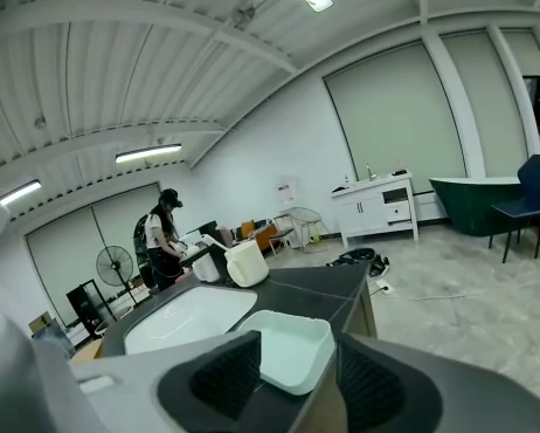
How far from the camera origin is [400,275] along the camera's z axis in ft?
3.994

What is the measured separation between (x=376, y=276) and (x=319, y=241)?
1.643 m

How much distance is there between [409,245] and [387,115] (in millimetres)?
1847

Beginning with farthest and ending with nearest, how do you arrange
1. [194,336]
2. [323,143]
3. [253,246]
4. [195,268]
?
[323,143] → [195,268] → [253,246] → [194,336]

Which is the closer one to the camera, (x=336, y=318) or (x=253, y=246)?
(x=336, y=318)

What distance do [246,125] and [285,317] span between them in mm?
3962

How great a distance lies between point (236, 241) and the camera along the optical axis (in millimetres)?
3719

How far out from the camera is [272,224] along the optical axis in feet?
12.099

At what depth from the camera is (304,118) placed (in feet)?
9.208

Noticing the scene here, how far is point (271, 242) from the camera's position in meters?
3.021

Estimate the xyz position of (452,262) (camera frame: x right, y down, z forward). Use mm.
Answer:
(1579, 339, 1007)

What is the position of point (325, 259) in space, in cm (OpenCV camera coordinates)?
(73.4, 56.1, 221.2)

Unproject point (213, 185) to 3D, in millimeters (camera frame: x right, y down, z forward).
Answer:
(-1497, -831, 4713)

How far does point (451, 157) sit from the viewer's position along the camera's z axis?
1.624 m

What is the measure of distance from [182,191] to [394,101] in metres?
5.044

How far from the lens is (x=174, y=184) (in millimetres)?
4676

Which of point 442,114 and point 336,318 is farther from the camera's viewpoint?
point 442,114

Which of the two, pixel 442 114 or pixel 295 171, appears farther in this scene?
pixel 295 171

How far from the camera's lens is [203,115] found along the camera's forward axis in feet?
10.479

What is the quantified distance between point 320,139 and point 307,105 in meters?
0.623

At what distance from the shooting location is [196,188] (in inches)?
199.84

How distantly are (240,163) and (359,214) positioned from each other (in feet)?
9.171

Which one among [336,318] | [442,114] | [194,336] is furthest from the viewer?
[442,114]
